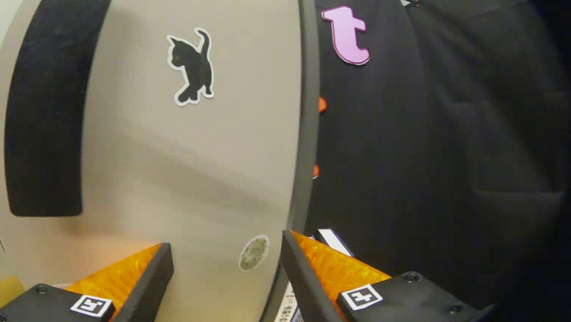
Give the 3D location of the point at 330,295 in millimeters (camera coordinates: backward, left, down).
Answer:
(-82, -23, 62)

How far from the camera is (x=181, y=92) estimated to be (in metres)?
0.119

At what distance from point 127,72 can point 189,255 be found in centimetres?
13.6

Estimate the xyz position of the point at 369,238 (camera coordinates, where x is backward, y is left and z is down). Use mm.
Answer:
(-733, -301, 297)

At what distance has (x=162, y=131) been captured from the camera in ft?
0.372

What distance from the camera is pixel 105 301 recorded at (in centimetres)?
5.4

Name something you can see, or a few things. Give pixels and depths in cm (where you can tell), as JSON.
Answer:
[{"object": "long black handle", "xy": [55, 83]}, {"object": "cat sticker", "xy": [192, 65], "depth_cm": 12.2}]

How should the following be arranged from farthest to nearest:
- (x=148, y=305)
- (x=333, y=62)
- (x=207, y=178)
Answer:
(x=333, y=62) → (x=207, y=178) → (x=148, y=305)

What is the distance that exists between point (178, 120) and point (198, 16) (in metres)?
0.082

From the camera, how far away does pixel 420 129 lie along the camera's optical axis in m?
0.751

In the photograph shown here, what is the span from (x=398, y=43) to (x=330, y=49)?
12.76 inches

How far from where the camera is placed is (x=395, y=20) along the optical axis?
2.442 ft

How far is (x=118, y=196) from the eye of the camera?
0.316 ft

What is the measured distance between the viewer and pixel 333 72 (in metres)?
0.691

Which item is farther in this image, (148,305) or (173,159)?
(173,159)

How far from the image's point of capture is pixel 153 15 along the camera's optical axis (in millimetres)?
93

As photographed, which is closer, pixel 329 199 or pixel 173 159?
pixel 173 159

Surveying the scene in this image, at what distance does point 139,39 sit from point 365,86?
0.739 m
